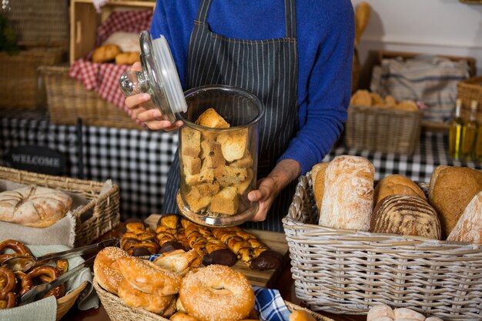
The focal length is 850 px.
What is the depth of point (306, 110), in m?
2.176
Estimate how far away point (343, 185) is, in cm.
170.4
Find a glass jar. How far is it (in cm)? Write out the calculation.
Location: (219, 157)
Opposite edges: (214, 225), (225, 86)
Apparent span = √((225 − 214)² + (225 − 86)²) = 139 px
True span ≈ 27.4 cm
Depth = focal length × true span / apparent span = 850 × 27.4 / 139 = 167.6 cm
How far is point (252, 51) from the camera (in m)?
2.082
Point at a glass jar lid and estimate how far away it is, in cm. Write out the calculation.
Location: (156, 77)
Opposite edges: (141, 32), (172, 122)
Apparent span = √((172 − 141)² + (122 − 32)²) = 95 px
True span ≈ 17.5 cm
Depth = focal length × true span / apparent span = 850 × 17.5 / 95 = 156.6 cm
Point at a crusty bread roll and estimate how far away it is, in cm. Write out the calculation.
Location: (348, 193)
Opposite edges: (343, 228), (353, 156)
Apparent span = √((353 − 343)² + (228 − 156)²) = 73 px
True span ≈ 14.4 cm
Depth = focal length × true span / apparent span = 850 × 14.4 / 73 = 167.7 cm
